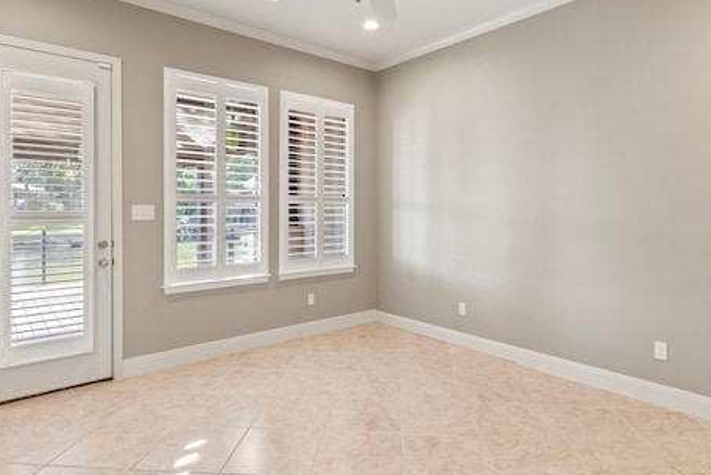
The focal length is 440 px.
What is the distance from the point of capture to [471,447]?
253 centimetres

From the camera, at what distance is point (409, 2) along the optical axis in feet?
11.2

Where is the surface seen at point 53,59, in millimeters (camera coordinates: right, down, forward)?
(-2166, -1283, 3025)

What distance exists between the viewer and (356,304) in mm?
5019

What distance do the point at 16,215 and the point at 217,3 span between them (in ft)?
7.25

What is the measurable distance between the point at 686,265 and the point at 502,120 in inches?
70.0

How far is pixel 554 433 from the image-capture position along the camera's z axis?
269cm

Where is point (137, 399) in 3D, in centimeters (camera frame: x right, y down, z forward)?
(-152, 112, 312)

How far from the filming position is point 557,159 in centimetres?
351

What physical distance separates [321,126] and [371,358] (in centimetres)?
241

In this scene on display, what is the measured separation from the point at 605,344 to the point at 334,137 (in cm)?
317

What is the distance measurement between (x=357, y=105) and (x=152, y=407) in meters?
3.55

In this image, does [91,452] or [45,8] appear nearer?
[91,452]

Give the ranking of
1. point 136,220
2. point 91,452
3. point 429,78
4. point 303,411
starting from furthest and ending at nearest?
point 429,78, point 136,220, point 303,411, point 91,452

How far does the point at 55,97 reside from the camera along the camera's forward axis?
119 inches

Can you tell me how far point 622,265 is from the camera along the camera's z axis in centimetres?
320

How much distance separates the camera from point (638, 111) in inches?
120

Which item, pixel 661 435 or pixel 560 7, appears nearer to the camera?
pixel 661 435

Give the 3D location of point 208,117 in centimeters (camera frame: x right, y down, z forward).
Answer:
(-131, -107, 378)

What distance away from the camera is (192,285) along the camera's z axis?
3.78 meters

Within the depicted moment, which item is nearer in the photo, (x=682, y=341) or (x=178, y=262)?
(x=682, y=341)

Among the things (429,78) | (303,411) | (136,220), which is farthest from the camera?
(429,78)

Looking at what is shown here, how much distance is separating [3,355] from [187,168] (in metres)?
1.82
